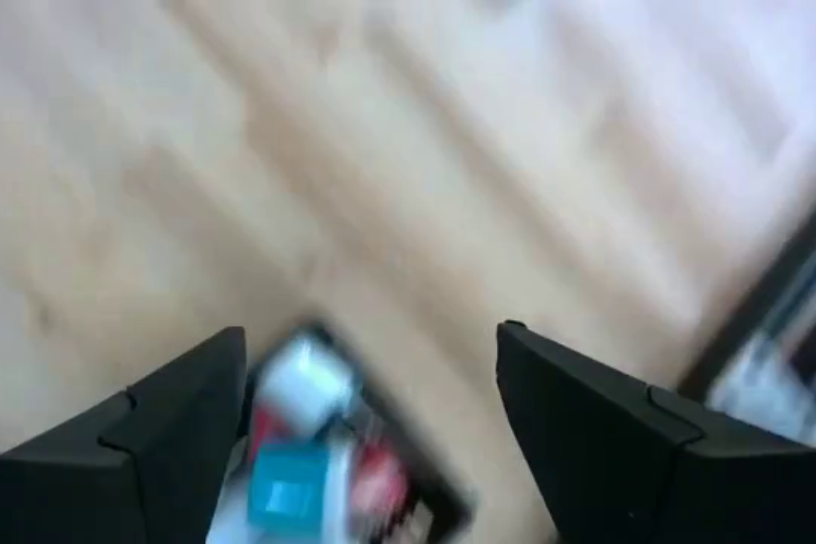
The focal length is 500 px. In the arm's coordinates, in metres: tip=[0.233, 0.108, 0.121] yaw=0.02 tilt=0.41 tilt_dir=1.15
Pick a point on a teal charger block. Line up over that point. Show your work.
Teal charger block: pixel (286, 493)
Where the gripper would land: (306, 310)
Offset right in the image ≈ -0.015 m
Offset up in the image ≈ -0.063 m
Image right, in the arm's axes = (cos(yaw), sin(yaw)) = (cos(0.02), sin(0.02)) = (1.000, 0.020)
Image up, in the arm's axes = (-sin(yaw), cos(yaw)) = (-0.020, 1.000)
Move = offset right × image right + offset up × image up = -0.015 × (1.000, 0.020) + (-0.063) × (-0.020, 1.000) = (-0.014, -0.063) m
Goal = tip + move = (0.233, 0.108) + (-0.014, -0.063) = (0.219, 0.045) m
Length of the move = √((-0.014)² + (-0.063)²) = 0.065 m
Lined up before the move (within 0.02 m)? 0.065 ≥ 0.02, so no
